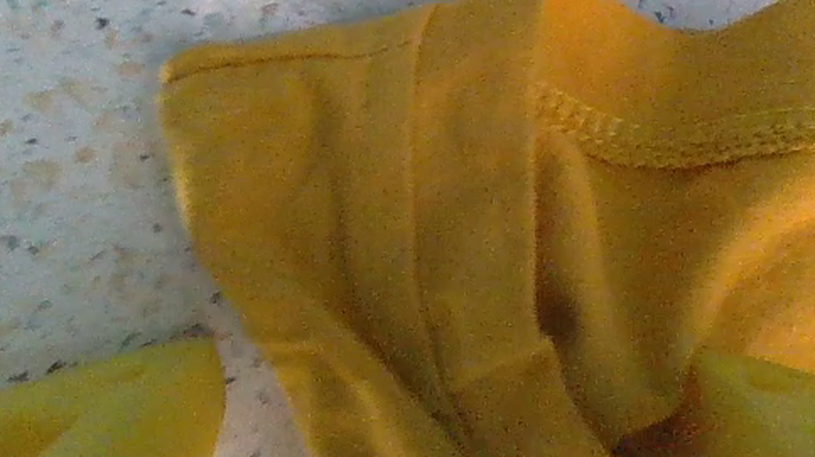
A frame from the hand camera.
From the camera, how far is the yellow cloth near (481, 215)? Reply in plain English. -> The yellow cloth near (481, 215) sits about 8.9cm away.
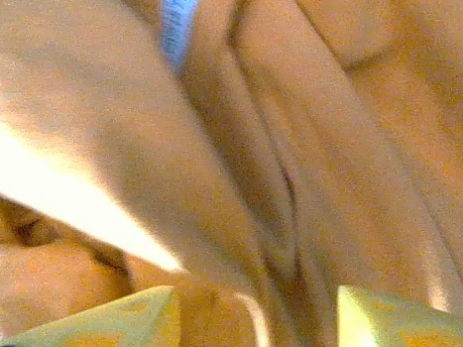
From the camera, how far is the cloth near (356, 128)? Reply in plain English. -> The cloth near (356, 128) sits about 11.8cm away.
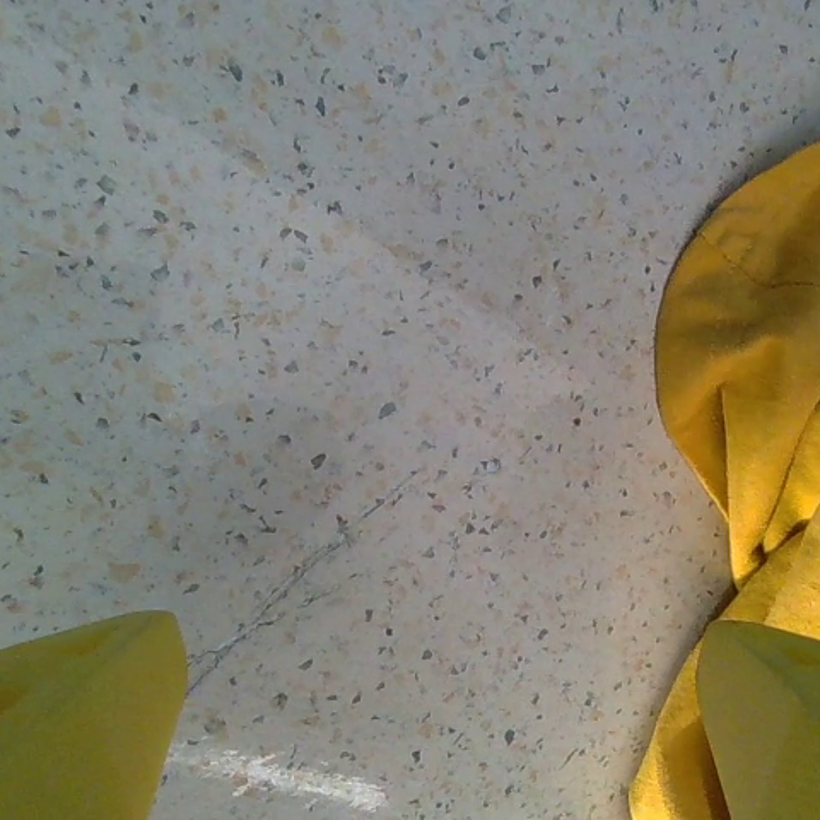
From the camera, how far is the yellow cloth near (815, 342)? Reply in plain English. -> The yellow cloth near (815, 342) sits about 16.9cm away.
